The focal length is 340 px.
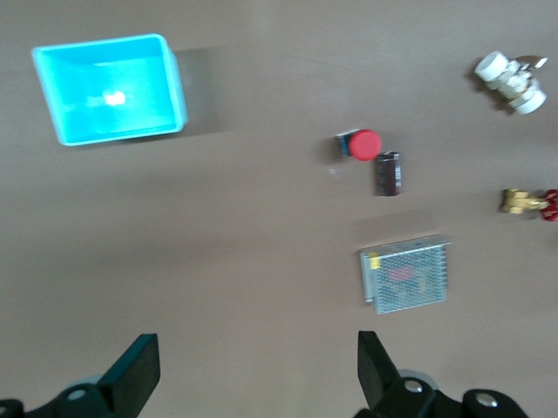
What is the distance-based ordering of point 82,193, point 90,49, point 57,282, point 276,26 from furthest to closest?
point 57,282, point 82,193, point 276,26, point 90,49

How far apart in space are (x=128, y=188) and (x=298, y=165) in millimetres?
249

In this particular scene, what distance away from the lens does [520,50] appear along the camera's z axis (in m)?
0.468

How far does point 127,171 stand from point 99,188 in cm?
4.9

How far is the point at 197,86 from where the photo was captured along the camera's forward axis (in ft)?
1.495

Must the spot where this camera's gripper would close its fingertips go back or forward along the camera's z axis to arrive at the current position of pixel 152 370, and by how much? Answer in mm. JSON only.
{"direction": "back", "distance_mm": 21}

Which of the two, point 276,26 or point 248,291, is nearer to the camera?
point 276,26

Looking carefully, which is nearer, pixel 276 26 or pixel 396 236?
pixel 276 26

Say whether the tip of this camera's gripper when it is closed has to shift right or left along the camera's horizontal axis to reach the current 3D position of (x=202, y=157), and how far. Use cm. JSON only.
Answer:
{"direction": "left", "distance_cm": 10.2}

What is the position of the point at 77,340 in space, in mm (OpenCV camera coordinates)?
(-335, 209, 549)

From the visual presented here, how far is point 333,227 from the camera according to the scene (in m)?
0.524

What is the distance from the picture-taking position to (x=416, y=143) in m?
0.496

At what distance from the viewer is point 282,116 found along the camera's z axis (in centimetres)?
47.3

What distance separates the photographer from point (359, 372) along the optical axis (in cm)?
14.7

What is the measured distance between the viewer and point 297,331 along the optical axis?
57.1cm

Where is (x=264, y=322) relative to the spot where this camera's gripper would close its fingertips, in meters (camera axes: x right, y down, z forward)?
(-0.018, 0.121, 0.397)

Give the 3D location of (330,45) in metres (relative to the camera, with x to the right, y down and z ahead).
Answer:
(0.066, -0.225, 0.452)

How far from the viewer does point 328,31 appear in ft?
1.466

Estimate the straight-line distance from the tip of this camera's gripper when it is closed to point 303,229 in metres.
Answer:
0.362

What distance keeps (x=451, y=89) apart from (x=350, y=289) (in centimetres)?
33.8

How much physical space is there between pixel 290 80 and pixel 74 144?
28.5 cm

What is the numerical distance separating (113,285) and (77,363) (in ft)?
0.539

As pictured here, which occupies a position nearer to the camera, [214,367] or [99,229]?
[99,229]

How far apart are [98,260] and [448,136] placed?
558 mm

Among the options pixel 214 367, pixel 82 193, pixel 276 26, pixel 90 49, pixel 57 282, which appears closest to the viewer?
pixel 90 49

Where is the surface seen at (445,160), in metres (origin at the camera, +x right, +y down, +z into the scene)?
(0.247, -0.078, 0.505)

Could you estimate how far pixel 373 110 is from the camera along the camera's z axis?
47.9 centimetres
